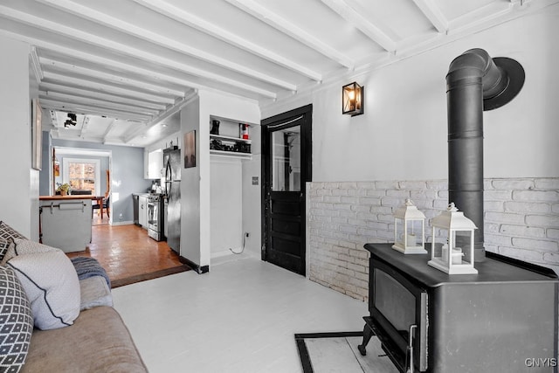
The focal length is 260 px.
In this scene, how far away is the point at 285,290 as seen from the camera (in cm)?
308

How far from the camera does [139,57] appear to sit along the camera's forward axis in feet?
8.65

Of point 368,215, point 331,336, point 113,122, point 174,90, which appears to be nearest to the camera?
point 331,336

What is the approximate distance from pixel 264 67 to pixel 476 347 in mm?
3024

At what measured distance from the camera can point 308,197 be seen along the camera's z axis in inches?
137

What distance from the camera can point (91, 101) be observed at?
410cm

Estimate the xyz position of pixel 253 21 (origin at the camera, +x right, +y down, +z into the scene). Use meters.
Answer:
(-0.22, -1.38, 2.20)

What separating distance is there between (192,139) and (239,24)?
197 centimetres

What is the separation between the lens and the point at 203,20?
2172 millimetres

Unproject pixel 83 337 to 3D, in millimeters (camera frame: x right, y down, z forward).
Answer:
(-889, 685, 1195)

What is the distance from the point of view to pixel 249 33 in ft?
7.79

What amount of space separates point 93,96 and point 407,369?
15.7 ft

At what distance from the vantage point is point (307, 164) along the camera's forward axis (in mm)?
3494

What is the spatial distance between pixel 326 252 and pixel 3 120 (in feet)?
11.3

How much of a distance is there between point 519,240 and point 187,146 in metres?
3.88

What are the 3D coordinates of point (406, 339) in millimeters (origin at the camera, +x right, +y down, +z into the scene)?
(677, 814, 1403)

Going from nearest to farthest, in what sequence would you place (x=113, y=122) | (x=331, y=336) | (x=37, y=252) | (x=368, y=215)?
(x=37, y=252) → (x=331, y=336) → (x=368, y=215) → (x=113, y=122)

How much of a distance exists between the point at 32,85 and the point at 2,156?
856 mm

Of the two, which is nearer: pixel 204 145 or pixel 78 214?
pixel 204 145

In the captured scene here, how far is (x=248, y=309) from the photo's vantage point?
2584mm

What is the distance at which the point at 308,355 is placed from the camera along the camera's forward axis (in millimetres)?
1881

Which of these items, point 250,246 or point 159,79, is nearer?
point 159,79

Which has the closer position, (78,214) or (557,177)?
(557,177)
